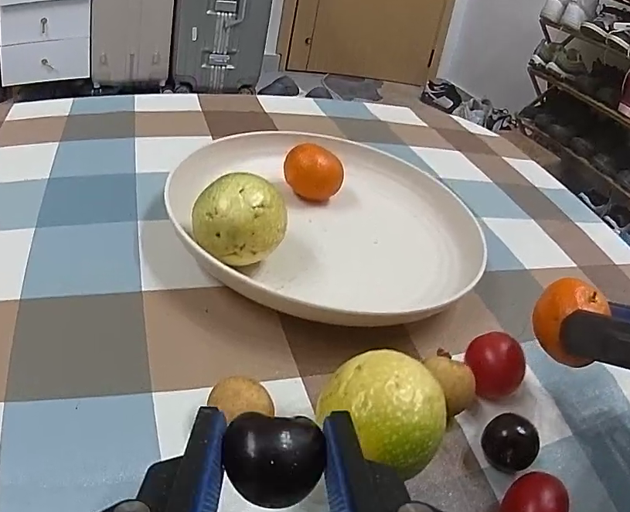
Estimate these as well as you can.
Checking: how far is the point at [165, 322] from my camera right now? A rough figure will do.
Answer: 10 inches
Does the point at [362, 65] lie farther from the camera than the point at [57, 410]? (Y/N)
Answer: Y
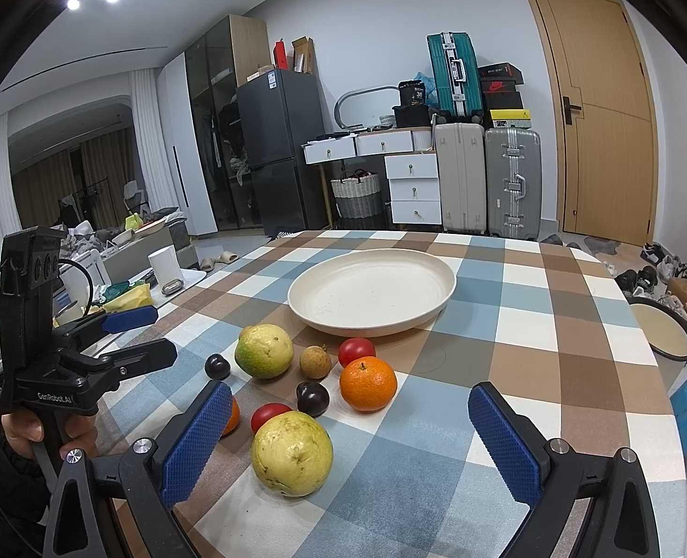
Checking: how far is the point at [464, 142] from my camera right now? A rough figure will do.
Answer: 63 inches
Does the point at [358, 512] lie farther from the camera than the point at [459, 383]? (Y/N)
Answer: N
